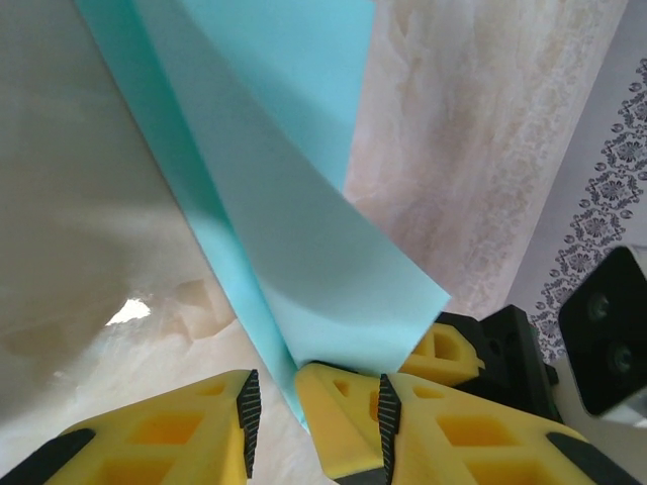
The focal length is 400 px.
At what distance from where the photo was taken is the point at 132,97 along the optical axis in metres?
0.077

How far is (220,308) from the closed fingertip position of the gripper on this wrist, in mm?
42

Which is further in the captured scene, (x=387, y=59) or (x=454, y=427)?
(x=387, y=59)

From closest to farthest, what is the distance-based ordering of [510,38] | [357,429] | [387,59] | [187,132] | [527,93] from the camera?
[187,132] → [357,429] → [387,59] → [510,38] → [527,93]

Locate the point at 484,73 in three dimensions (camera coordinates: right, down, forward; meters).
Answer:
(0.092, -0.095, 0.216)

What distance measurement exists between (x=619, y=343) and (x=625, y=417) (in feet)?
0.071

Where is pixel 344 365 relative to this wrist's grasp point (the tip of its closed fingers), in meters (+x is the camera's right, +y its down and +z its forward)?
(0.008, 0.005, 0.038)

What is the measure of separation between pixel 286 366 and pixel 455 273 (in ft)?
0.684

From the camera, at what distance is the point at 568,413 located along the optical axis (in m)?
0.143

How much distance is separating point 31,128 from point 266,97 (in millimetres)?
54

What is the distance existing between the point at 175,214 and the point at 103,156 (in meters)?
0.022

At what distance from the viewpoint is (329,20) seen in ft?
0.363

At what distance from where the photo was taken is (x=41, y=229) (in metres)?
0.073

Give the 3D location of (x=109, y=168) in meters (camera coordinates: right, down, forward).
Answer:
(-0.041, -0.016, 0.079)

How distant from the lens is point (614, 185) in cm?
59.2

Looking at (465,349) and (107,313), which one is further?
(465,349)

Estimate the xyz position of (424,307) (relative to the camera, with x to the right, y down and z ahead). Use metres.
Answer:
(0.028, 0.016, 0.104)

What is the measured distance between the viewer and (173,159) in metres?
0.088

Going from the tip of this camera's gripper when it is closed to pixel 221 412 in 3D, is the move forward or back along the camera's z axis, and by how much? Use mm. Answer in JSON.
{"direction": "back", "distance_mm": 23}

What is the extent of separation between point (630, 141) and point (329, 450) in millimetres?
679

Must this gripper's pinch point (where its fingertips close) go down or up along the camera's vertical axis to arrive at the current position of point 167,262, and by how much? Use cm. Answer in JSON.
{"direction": "up", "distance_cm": 3.0}

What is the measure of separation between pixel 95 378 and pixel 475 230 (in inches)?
11.50

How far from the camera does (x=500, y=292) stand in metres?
0.547

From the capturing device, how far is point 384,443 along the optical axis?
3.60 inches

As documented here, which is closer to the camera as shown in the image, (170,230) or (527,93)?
(170,230)

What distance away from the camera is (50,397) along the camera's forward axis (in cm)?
8.6

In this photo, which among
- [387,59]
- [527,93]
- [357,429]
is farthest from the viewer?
[527,93]
